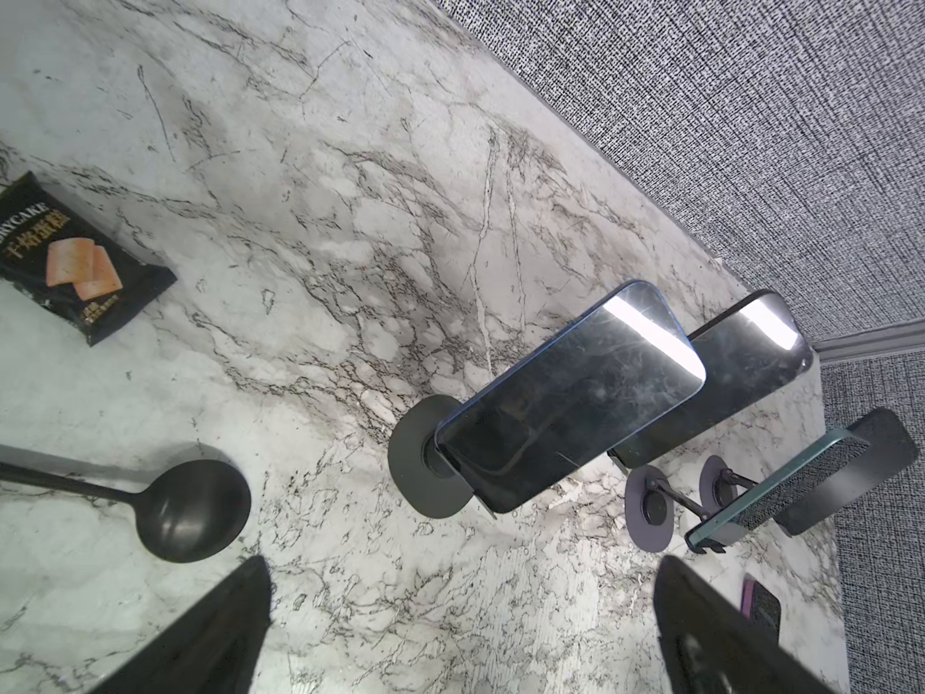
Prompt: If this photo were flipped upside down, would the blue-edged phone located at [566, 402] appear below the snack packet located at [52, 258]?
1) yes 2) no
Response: 2

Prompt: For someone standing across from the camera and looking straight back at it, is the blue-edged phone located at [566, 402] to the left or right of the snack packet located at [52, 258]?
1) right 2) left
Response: 2

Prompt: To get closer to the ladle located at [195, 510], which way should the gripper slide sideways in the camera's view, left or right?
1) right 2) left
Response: 2

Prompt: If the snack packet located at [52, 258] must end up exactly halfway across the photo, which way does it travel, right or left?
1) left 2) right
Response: 2

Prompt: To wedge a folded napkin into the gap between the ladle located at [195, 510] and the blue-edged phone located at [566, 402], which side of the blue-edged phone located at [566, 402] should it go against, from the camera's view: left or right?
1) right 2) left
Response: 2

